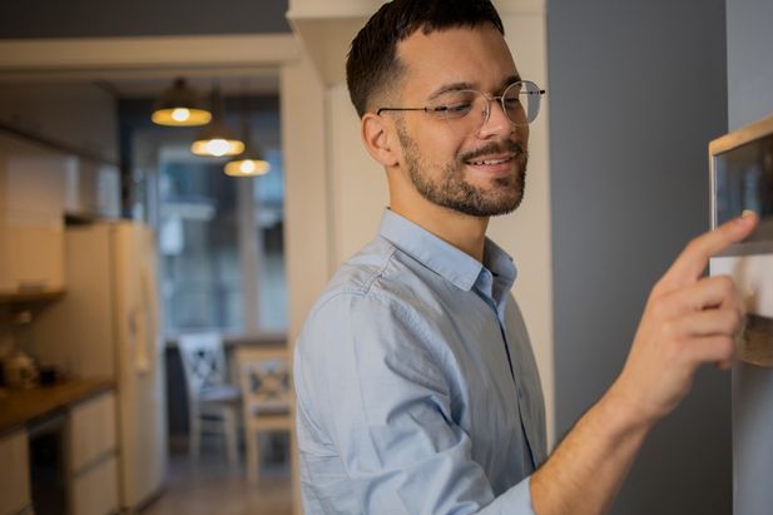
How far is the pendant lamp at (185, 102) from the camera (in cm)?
434.4
